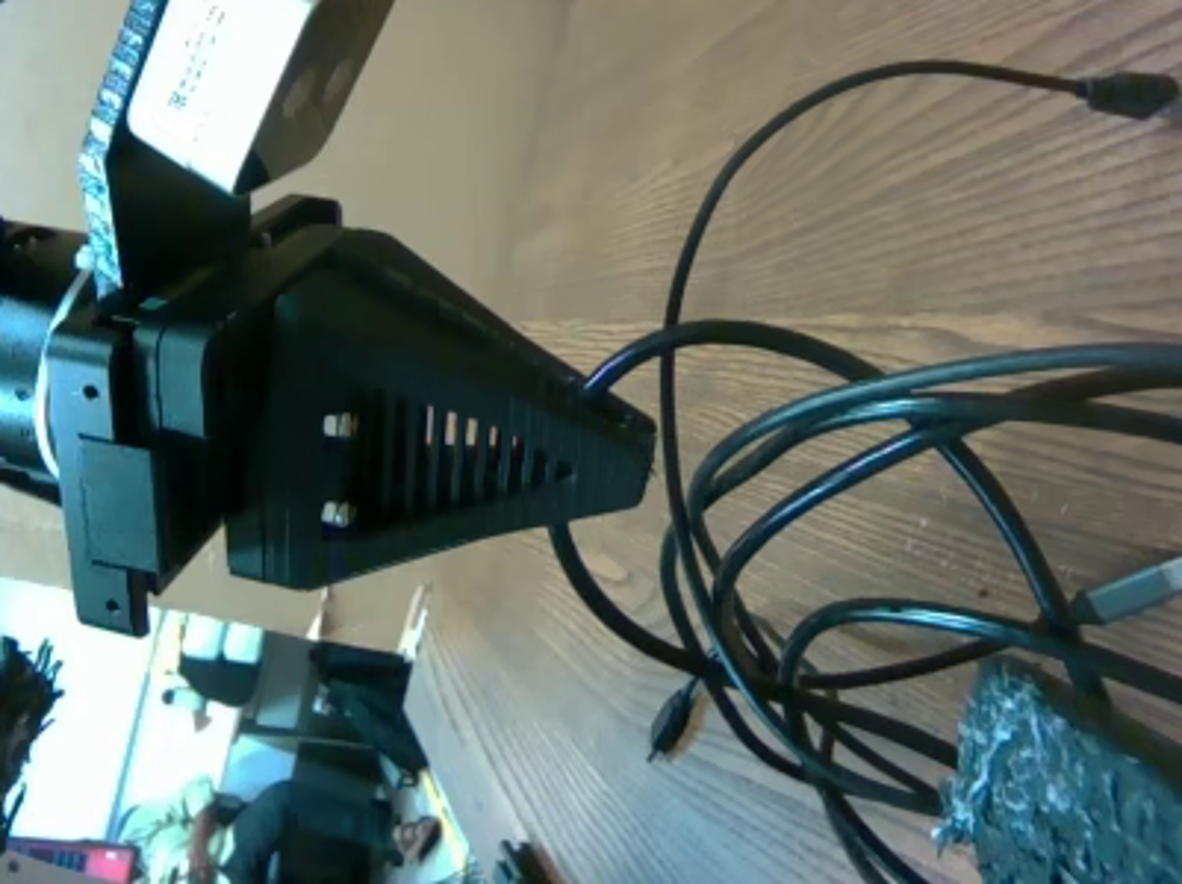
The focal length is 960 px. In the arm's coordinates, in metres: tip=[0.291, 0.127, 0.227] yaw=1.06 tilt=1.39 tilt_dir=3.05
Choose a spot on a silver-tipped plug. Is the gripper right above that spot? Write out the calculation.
Silver-tipped plug: at (1148, 593)
Spot straight below the gripper: right of the image
Offset right in the image ≈ -0.076 m
Offset up in the image ≈ 0.091 m
Image right, in the arm's axes = (cos(yaw), sin(yaw)) = (cos(1.06), sin(1.06)) = (0.489, 0.872)
Image up, in the arm's axes = (-sin(yaw), cos(yaw)) = (-0.872, 0.489)
Move = offset right × image right + offset up × image up = -0.076 × (0.489, 0.872) + 0.091 × (-0.872, 0.489) = (-0.117, -0.022) m
Target = tip + move = (0.291, 0.127) + (-0.117, -0.022) = (0.174, 0.105) m
Length of the move = √((-0.117)² + (-0.022)²) = 0.119 m
Lined up (within 0.02 m)? 0.119 ≥ 0.02, so no
